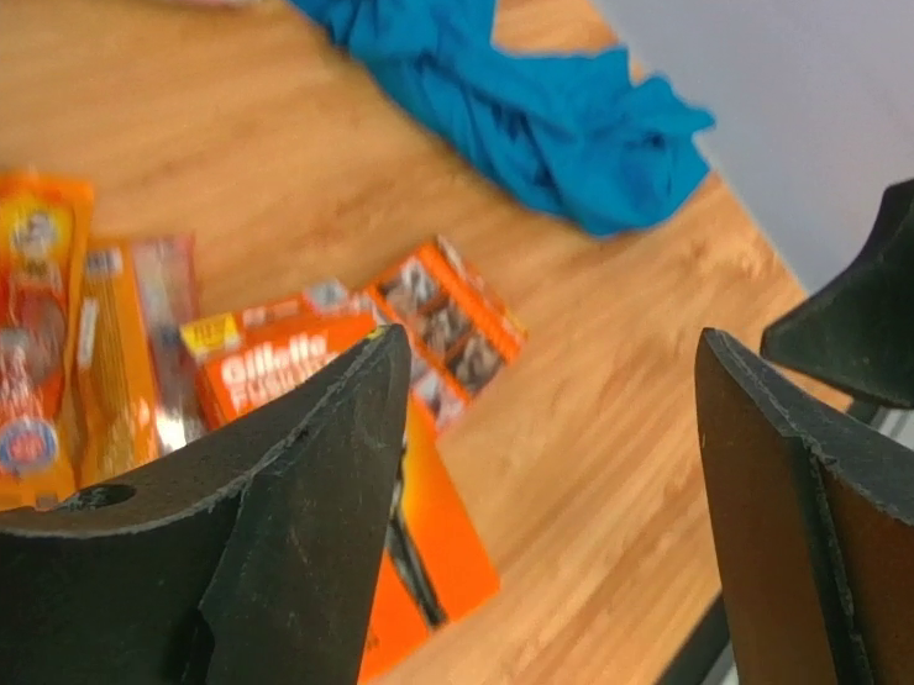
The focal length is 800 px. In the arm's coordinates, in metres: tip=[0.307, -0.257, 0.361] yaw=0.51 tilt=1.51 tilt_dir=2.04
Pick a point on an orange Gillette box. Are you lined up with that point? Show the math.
Orange Gillette box: at (431, 294)
Going straight down, the gripper lands at: (192, 633)
Offset right in the picture ≈ 0.091 m
Offset up in the picture ≈ 0.210 m
Picture right, in the arm's axes = (cos(yaw), sin(yaw)) = (cos(0.51), sin(0.51)) = (0.873, 0.488)
Picture up, in the arm's axes = (-sin(yaw), cos(yaw)) = (-0.488, 0.873)
Move = offset right × picture right + offset up × picture up = 0.091 × (0.873, 0.488) + 0.210 × (-0.488, 0.873) = (-0.023, 0.228) m
Target = tip + move = (0.307, -0.257) + (-0.023, 0.228) = (0.284, -0.029) m
Length of the move = √((-0.023)² + 0.228²) = 0.229 m
Lined up (within 0.02 m)? 0.229 ≥ 0.02, so no
